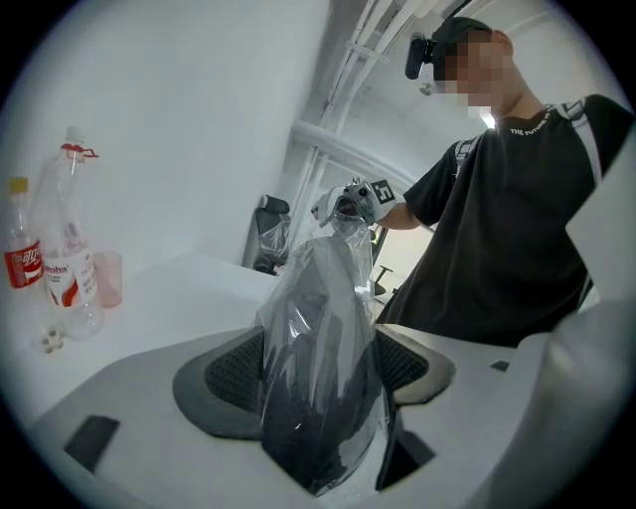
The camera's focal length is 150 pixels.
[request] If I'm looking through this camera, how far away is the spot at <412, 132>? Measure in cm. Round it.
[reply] Estimated at 178 cm.
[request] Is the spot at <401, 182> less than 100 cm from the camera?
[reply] No
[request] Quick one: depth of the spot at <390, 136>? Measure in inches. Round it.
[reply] Roughly 72 in from the viewpoint.
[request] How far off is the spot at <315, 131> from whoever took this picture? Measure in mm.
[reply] Looks like 1555 mm.
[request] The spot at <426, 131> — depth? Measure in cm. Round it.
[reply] Depth: 174 cm.
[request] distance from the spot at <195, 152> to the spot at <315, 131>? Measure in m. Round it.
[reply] About 1.75 m, straight-line.
